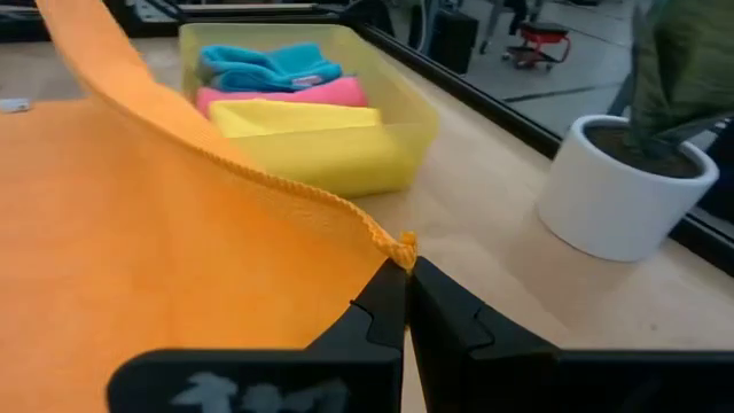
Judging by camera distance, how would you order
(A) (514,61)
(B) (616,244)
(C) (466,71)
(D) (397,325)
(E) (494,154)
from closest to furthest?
1. (D) (397,325)
2. (B) (616,244)
3. (E) (494,154)
4. (C) (466,71)
5. (A) (514,61)

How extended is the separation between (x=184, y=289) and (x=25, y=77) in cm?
36.9

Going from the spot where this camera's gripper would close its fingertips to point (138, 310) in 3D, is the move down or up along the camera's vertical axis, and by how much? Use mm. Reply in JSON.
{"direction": "down", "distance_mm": 38}

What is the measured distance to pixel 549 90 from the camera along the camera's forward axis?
288.3 cm

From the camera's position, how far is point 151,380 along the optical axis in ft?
0.11

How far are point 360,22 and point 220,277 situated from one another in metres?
0.58

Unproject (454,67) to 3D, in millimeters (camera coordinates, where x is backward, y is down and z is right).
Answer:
(-2908, -1107, 683)

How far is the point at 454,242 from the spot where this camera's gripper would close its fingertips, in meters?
0.17

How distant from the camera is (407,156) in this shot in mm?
294

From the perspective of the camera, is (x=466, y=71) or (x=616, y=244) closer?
(x=616, y=244)

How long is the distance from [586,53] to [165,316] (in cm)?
459.5

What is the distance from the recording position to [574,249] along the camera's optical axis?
28.4 cm

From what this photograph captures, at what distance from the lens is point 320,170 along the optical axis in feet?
0.90

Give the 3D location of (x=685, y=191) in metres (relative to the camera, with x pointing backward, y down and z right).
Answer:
(-0.235, -0.011, 0.204)

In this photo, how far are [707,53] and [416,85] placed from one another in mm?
334

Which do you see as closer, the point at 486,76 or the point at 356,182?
the point at 356,182

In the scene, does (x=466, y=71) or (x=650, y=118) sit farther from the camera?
(x=466, y=71)

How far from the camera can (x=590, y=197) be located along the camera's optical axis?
10.06 inches

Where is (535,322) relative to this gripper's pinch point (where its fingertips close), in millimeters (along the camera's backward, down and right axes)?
(-119, 53, 93)

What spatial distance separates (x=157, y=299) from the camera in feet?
0.69

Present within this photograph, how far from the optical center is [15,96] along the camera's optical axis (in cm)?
36.3

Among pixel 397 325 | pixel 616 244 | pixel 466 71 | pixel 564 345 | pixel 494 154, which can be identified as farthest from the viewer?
pixel 466 71

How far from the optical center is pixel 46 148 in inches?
11.99

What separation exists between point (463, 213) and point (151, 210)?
0.773 feet

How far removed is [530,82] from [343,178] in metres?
3.15

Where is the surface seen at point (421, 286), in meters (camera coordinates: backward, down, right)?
(-0.083, 0.018, 0.012)

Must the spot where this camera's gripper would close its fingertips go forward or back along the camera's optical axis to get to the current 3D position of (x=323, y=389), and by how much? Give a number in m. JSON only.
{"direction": "back", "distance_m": 0.074}
